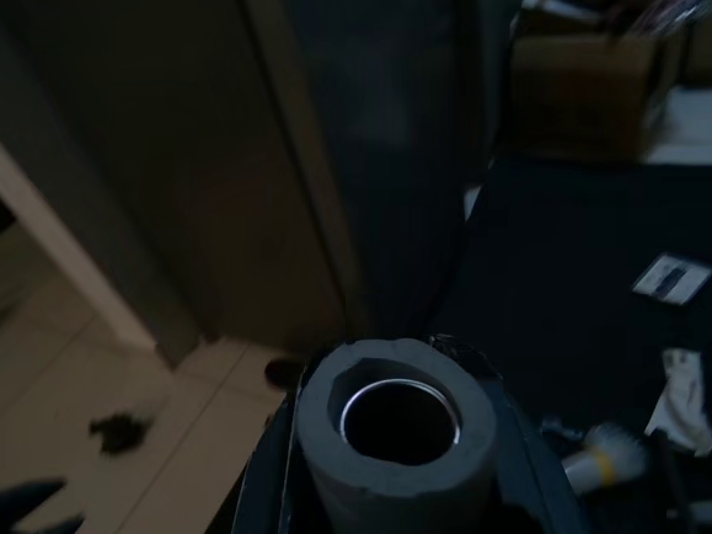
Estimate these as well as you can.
I'd like the distance from the camera to the point at <321, 458>. I need it in inches.
2.4
Give me the range from the camera to the point at <472, 409>. I need it in inches.
2.6
Is the point at <419, 361> nearer to the point the photo was taken from than the point at <670, 476>? Return a boolean.
true
From this vantage point, how far off is the point at <556, 427>? I need it in inches.
34.7
Range to the point at <134, 450>? I need it in inches.
42.7
How far from the camera would you say the point at <273, 379> is? I need it in inches.
43.6
I want to know how far the point at <134, 450> is from the point at <472, 409>. I need it in inches.
47.1
